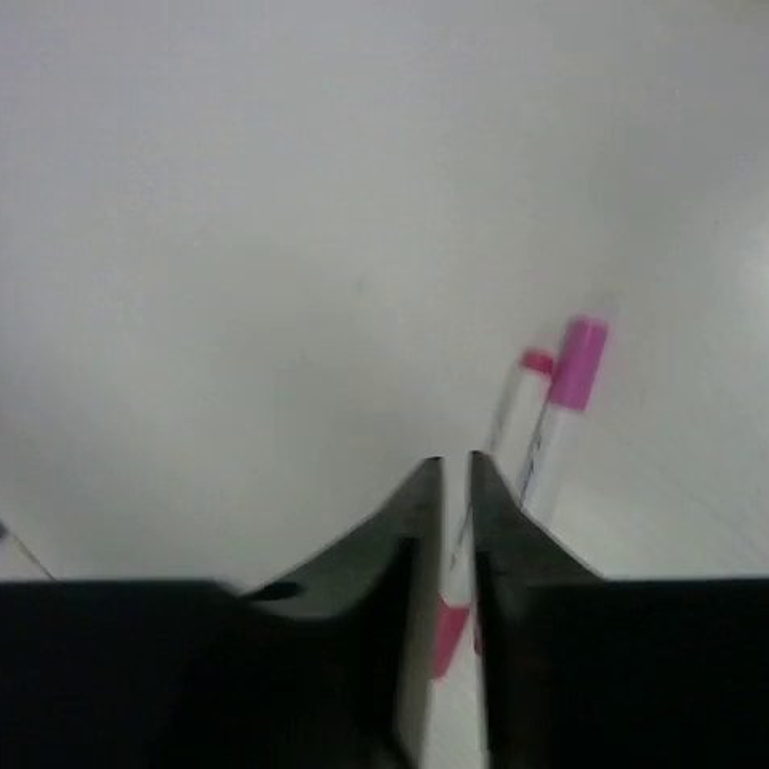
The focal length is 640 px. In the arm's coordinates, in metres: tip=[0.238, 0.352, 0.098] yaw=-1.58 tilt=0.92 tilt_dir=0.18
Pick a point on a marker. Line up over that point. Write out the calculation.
Marker: pixel (551, 447)
Where the gripper would land: (512, 449)
Offset right in the image ≈ 0.013 m
Offset up in the image ≈ 0.001 m
Image right, in the arm's axes = (cos(yaw), sin(yaw)) = (cos(-1.58), sin(-1.58)) = (-0.009, -1.000)
Image up, in the arm's axes = (-sin(yaw), cos(yaw)) = (1.000, -0.009)
Move = offset right * image right + offset up * image up = 0.013 * (-0.009, -1.000) + 0.001 * (1.000, -0.009) = (0.001, -0.013) m
New position = tip + move = (0.238, 0.352) + (0.001, -0.013) = (0.239, 0.339) m
Distance to move = sqrt(0.001^2 + (-0.013)^2) = 0.013 m
Already lined up (within 0.02 m)? 0.013 < 0.02, so yes
